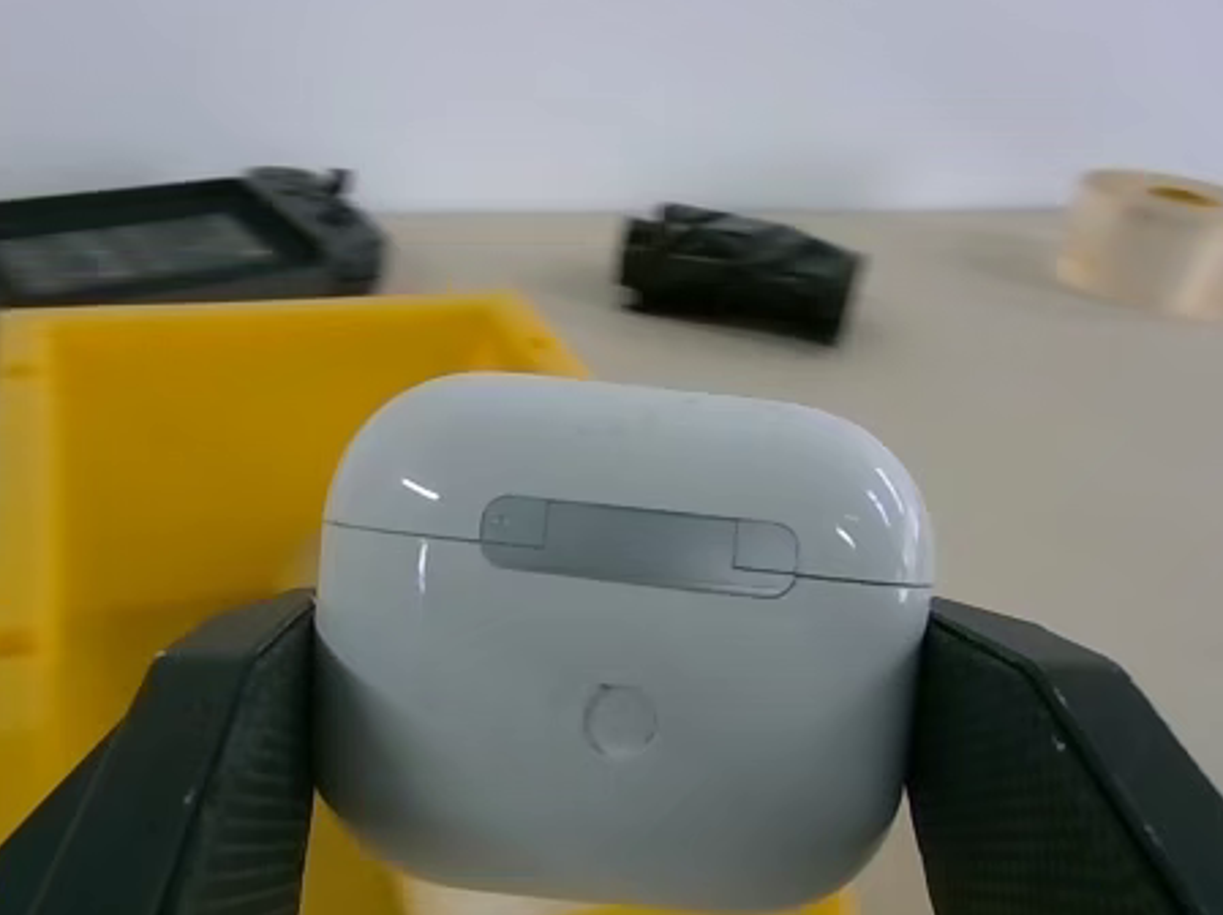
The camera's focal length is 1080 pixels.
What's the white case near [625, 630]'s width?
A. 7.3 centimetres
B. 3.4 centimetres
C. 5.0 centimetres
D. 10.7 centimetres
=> C
